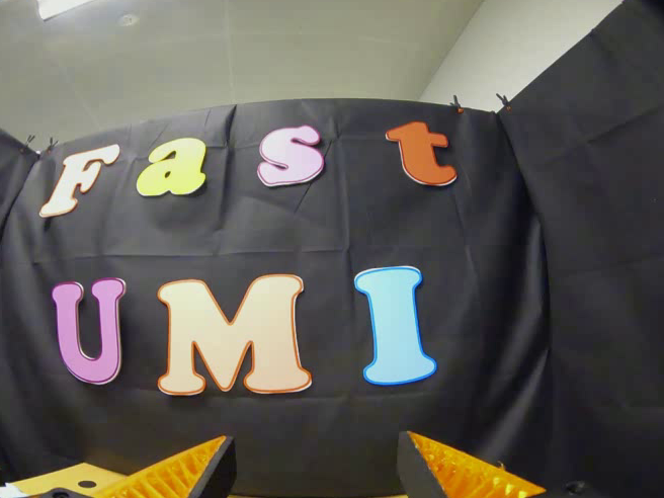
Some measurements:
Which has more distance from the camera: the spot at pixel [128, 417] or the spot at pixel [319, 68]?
the spot at pixel [319, 68]
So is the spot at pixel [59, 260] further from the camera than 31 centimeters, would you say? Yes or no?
yes
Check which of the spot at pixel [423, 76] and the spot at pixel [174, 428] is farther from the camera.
the spot at pixel [423, 76]
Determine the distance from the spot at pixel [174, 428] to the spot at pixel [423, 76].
264.9 centimeters
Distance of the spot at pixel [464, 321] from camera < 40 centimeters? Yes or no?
no
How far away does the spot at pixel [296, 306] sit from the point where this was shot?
73.2 centimeters
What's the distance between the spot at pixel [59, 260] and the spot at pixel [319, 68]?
208.6 centimeters
